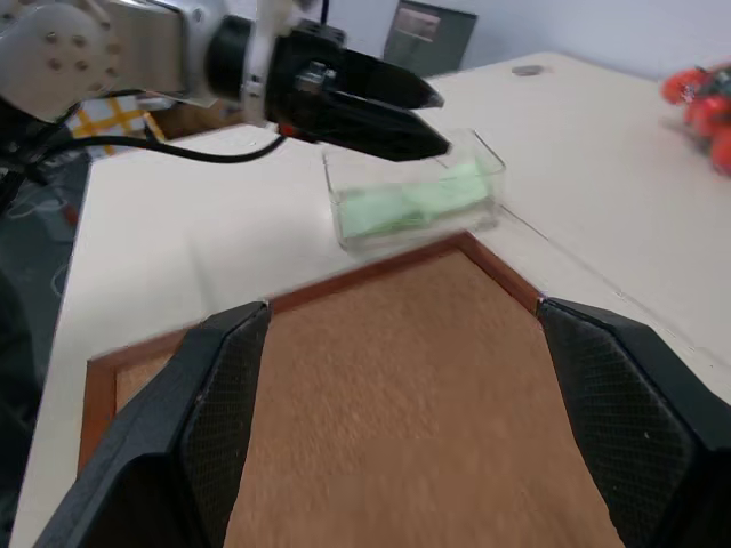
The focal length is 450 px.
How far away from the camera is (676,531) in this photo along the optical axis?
6.1 cm

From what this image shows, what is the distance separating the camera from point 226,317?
0.09m

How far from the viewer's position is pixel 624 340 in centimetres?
7.3

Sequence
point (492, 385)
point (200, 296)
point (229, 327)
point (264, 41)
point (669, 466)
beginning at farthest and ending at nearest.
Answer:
point (200, 296) → point (492, 385) → point (264, 41) → point (229, 327) → point (669, 466)

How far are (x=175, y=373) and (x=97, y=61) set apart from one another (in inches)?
8.75

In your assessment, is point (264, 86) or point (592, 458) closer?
point (592, 458)

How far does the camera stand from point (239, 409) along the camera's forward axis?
79mm

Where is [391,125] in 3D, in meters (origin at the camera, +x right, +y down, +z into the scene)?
(0.016, -0.078, 0.233)

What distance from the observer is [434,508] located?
0.659 ft

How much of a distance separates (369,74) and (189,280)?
8.51 inches

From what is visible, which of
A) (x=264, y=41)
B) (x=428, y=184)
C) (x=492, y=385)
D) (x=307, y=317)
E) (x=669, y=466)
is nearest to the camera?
(x=669, y=466)

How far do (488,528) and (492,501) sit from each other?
12mm

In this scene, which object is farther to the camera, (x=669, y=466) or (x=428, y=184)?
(x=428, y=184)

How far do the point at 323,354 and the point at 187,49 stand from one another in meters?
0.19

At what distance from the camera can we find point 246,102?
24.5 cm

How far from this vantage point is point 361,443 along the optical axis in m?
0.23

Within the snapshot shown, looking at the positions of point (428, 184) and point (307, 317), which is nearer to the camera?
point (307, 317)

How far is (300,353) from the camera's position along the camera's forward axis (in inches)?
11.12

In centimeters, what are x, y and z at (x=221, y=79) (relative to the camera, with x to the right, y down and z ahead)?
(-7.6, -10.7, 24.5)

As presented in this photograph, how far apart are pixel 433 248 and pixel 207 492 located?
30.6 cm

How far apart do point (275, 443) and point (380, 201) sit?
0.26 meters

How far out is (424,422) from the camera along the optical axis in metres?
0.24

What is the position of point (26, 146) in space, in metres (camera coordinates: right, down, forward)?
(-0.177, -0.068, 0.237)
